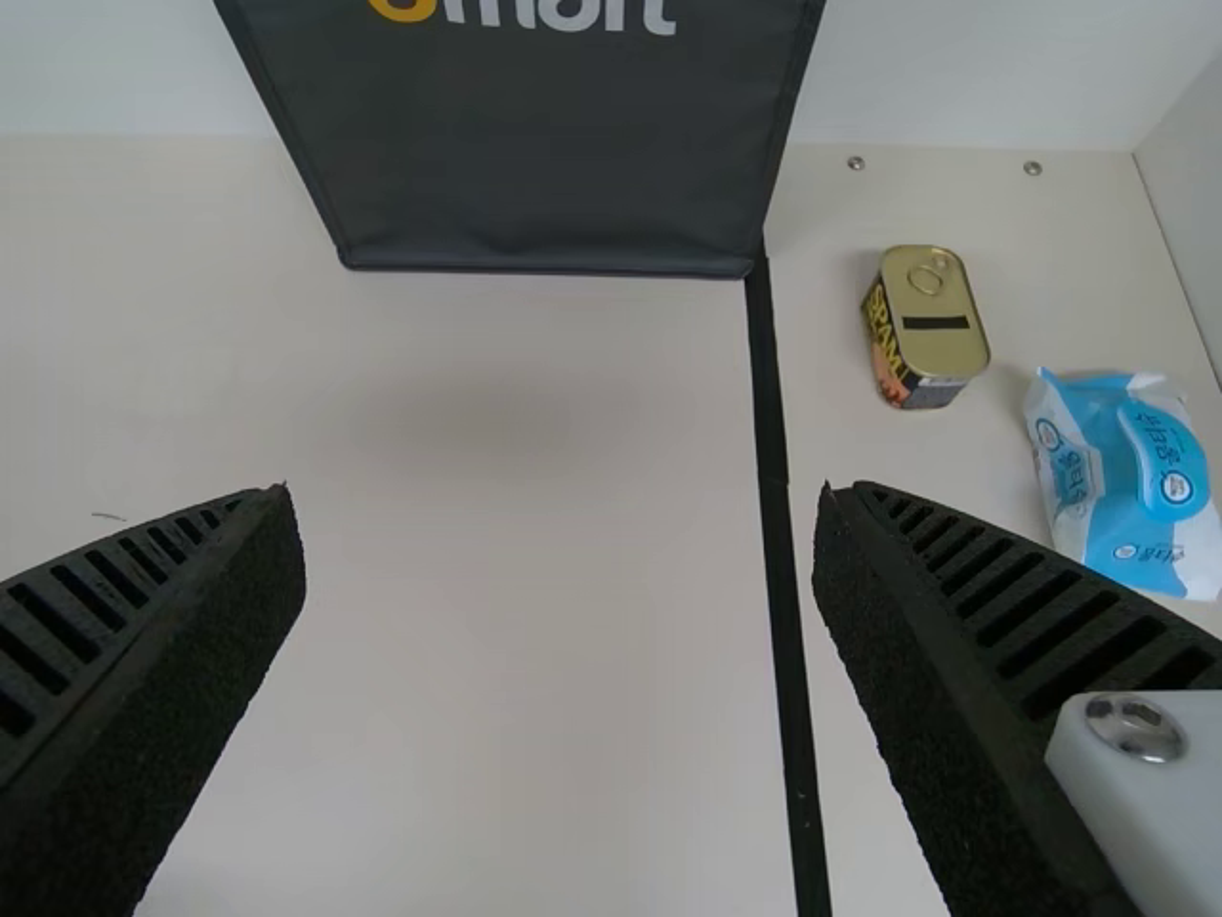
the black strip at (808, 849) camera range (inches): 15
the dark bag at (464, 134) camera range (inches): 17
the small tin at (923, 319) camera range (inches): 19
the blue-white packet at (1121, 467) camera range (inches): 16
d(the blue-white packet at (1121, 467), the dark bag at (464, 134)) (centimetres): 42
